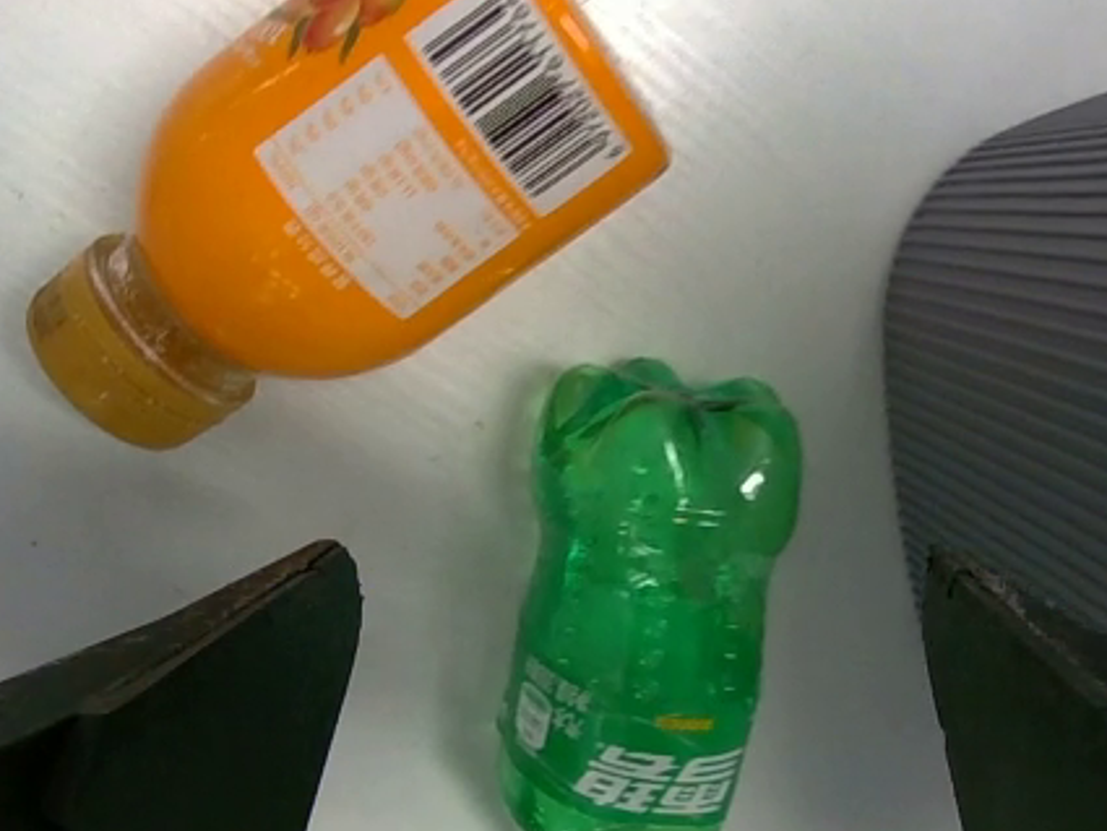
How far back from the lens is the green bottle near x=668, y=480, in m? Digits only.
0.214
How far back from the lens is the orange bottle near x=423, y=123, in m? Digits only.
0.163
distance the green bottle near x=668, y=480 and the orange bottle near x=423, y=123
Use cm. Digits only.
8.7
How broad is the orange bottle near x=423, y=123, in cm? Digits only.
5.8
